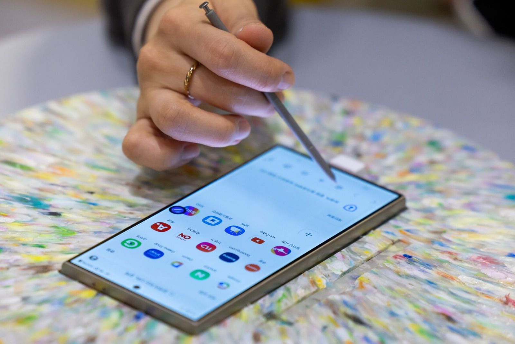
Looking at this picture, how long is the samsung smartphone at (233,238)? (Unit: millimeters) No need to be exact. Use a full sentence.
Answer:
A ruler laid along the samsung smartphone at (233,238) would read about 148 mm.
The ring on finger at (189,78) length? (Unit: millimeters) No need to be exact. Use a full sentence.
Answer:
In real life, the ring on finger at (189,78) is about 18 mm long.
